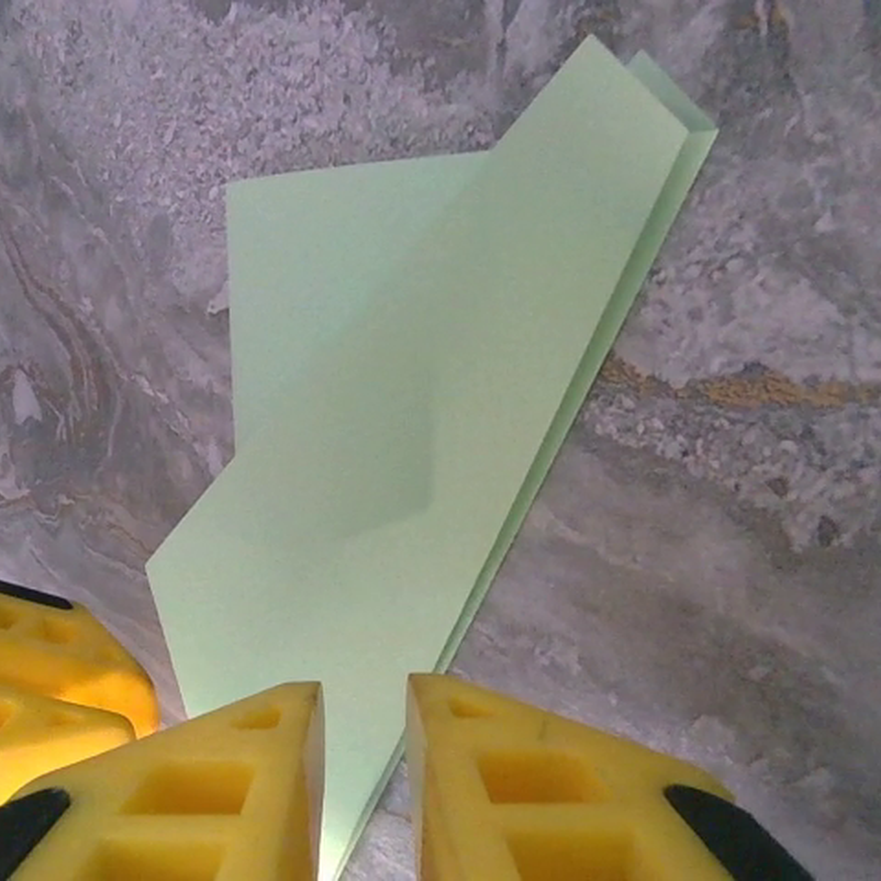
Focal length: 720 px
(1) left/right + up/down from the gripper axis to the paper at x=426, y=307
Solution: right by 0.4 inches, then up by 1.7 inches
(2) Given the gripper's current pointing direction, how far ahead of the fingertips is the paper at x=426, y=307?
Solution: approximately 1.6 inches
